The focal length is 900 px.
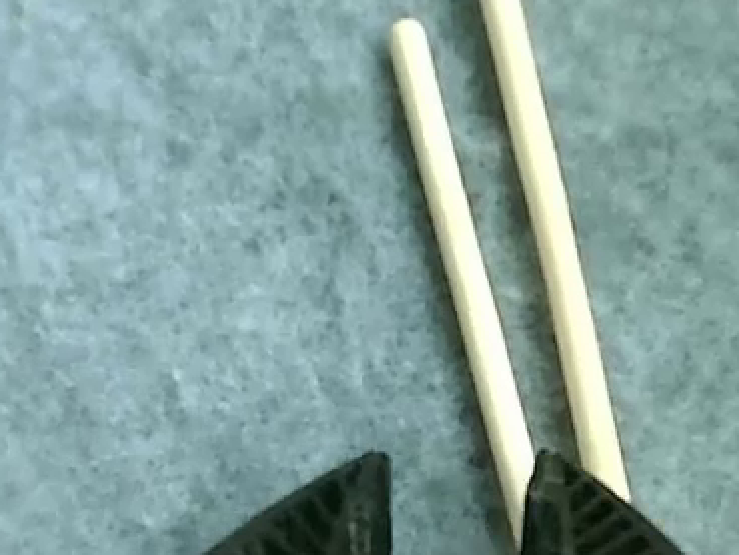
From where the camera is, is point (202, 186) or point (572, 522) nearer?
point (572, 522)

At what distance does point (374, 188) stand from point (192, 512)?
56 millimetres

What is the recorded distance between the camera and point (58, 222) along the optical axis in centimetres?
14.2

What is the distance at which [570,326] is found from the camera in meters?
0.13

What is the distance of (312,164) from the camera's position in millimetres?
140

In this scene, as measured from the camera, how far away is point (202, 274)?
0.14 metres

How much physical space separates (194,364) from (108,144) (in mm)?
36

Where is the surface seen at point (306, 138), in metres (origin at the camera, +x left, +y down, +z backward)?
(0.010, -0.021, -0.140)

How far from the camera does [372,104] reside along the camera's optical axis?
0.460 feet

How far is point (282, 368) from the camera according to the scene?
13.7 centimetres

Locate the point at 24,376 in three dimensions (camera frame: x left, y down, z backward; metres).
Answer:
(0.051, 0.015, -0.140)

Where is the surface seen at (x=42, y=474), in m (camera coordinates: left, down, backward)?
(0.048, 0.029, -0.138)

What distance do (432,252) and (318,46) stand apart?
0.120ft

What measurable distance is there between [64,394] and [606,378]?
0.08 metres

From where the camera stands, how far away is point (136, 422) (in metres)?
0.14

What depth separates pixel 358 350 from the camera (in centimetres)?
13.6

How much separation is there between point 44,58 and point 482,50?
0.07 m

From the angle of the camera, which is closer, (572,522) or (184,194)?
(572,522)

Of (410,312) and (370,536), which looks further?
(410,312)

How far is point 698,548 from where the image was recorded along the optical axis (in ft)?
0.42

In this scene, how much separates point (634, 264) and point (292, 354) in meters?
0.05
